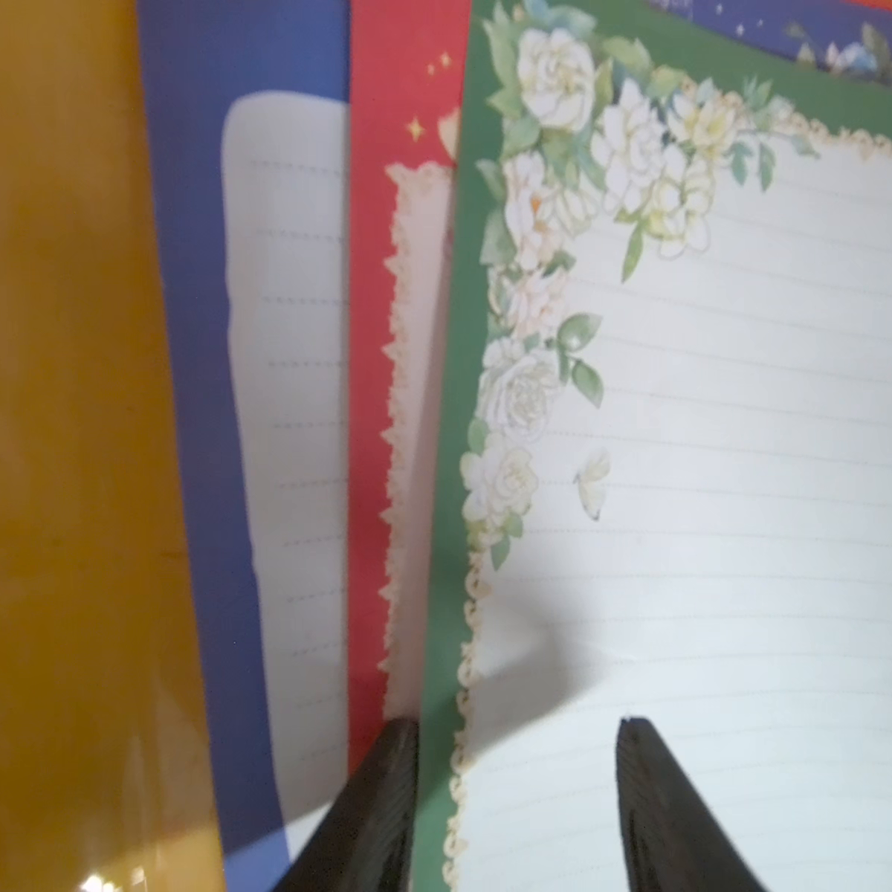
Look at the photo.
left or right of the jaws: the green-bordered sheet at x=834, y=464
right
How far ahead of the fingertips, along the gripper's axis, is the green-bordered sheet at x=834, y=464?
3.2 centimetres
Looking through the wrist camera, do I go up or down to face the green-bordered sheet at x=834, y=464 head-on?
up
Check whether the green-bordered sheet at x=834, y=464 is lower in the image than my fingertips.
no
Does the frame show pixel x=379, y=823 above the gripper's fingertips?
no
